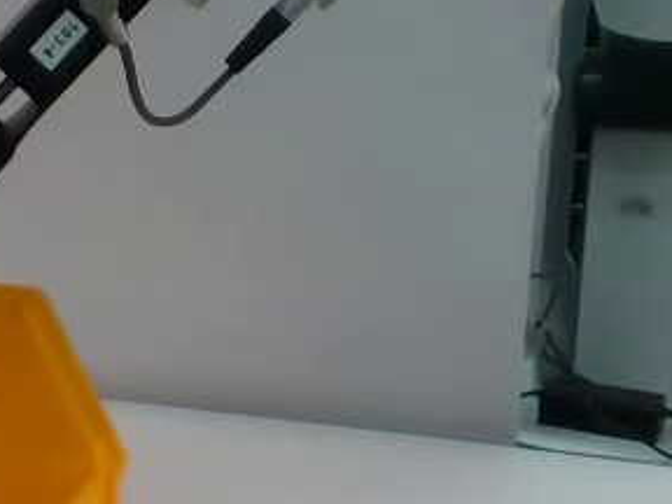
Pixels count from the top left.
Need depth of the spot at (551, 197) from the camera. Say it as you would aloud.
two thousand five hundred forty-two millimetres
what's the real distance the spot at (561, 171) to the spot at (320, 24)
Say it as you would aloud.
one thousand eight hundred seventeen millimetres
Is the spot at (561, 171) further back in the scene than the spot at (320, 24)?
yes
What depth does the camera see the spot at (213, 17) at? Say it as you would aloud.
seven hundred fifty-nine millimetres
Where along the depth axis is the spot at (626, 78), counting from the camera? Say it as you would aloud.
two thousand three hundred thirty-five millimetres
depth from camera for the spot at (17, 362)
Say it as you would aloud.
five hundred six millimetres
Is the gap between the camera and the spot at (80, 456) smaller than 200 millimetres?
no
